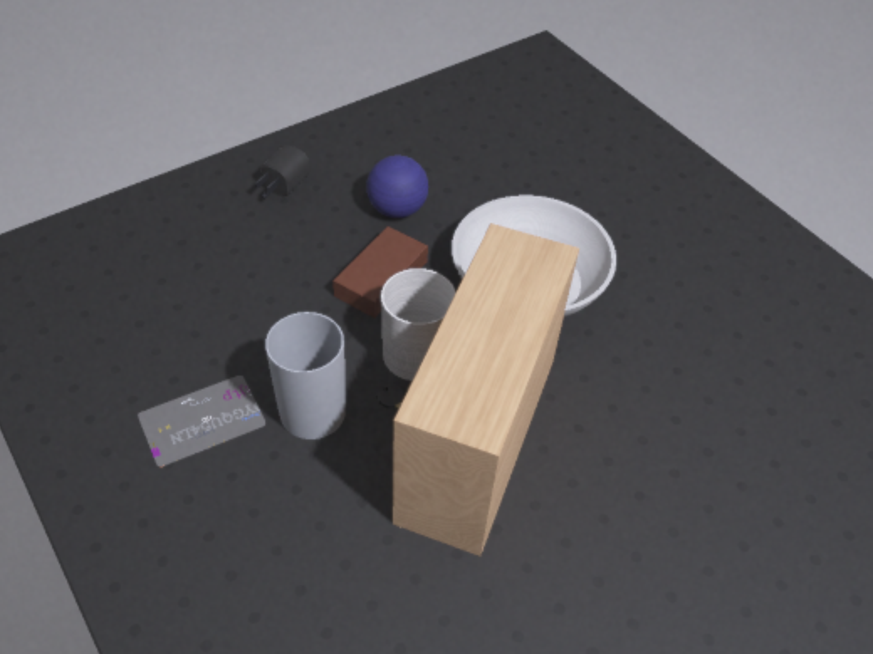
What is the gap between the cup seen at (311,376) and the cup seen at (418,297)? 0.04 metres
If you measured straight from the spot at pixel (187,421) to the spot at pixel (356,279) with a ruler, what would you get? 0.18 metres
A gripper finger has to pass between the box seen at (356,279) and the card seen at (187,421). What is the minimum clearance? 0.11 metres
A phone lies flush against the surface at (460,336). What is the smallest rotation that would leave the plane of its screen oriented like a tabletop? 0 degrees
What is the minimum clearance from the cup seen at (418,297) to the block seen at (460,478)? 0.01 metres
